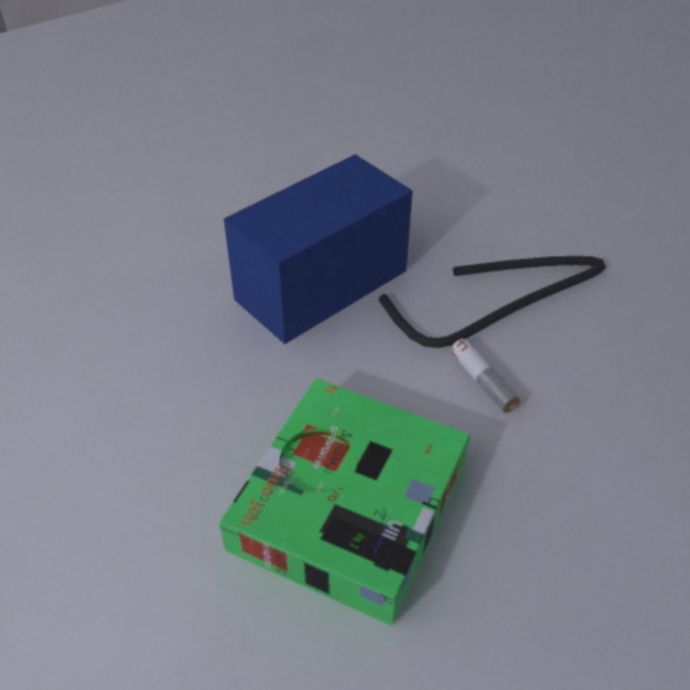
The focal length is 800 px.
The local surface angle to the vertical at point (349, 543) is 90 deg.
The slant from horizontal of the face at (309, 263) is 90 deg.
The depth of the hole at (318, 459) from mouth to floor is 0.4 cm.
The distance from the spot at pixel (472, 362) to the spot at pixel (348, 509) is 11.0 cm.
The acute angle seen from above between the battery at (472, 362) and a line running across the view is 61 deg.
